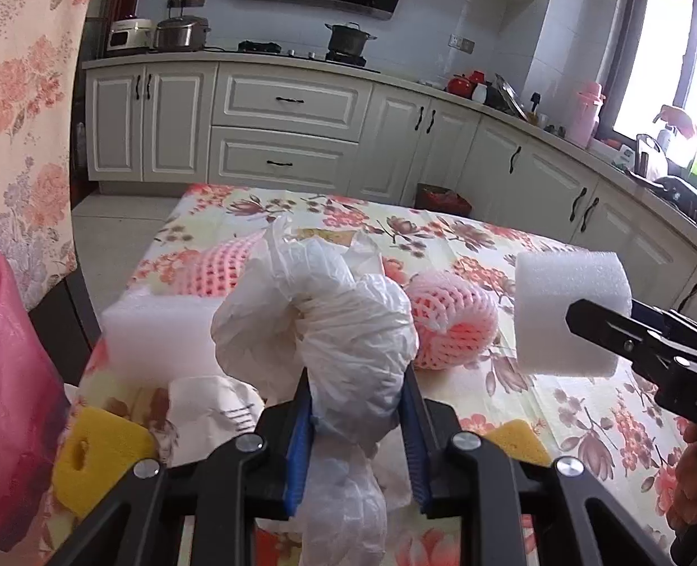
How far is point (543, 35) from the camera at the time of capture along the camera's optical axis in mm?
1325

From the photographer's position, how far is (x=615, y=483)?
20.3 cm

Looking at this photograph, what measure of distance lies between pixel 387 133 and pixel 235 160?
2.536 ft

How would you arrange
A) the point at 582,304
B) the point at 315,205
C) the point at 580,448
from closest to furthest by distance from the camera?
the point at 582,304
the point at 580,448
the point at 315,205

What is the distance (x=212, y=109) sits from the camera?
142.4 centimetres

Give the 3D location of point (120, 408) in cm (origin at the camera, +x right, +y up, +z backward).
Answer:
(-16.0, -8.6, -19.2)

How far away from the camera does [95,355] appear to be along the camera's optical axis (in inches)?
8.57

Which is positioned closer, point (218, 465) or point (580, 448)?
point (218, 465)

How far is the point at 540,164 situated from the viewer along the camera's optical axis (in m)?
1.137

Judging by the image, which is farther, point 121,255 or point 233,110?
point 233,110

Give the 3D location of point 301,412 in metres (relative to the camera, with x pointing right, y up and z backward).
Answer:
(-0.014, -0.037, -0.094)

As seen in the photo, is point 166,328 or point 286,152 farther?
point 286,152

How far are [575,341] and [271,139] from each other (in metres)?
1.659

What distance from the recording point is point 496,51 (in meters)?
1.752

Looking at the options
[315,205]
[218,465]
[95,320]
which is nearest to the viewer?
[218,465]

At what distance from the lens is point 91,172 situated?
4.848 ft

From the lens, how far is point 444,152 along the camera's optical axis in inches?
66.08

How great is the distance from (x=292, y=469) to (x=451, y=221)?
53.7cm

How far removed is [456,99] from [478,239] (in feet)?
4.381

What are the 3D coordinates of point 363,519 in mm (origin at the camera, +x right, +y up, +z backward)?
(5, -83, -101)

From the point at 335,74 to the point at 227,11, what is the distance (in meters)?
0.931

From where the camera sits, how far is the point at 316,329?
107mm

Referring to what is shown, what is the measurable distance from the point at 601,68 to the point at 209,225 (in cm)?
207.4
